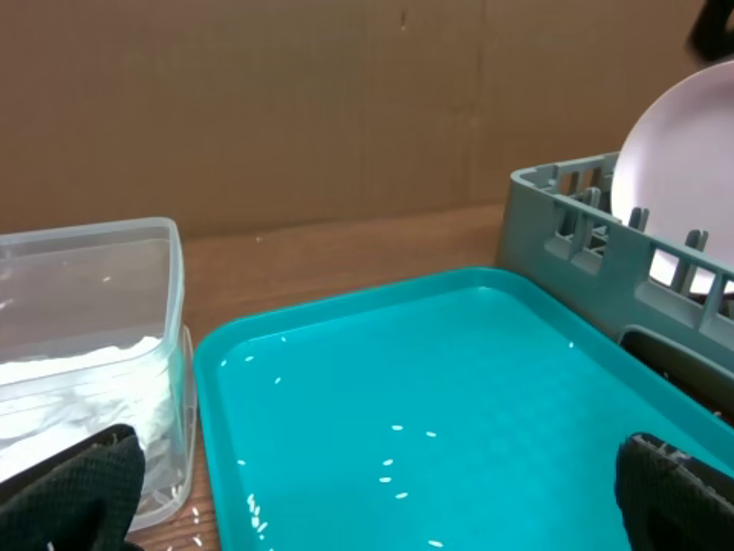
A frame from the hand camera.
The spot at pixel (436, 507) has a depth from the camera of 27.1 cm.
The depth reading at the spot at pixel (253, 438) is 31.8 cm.
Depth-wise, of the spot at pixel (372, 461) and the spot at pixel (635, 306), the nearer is the spot at pixel (372, 461).
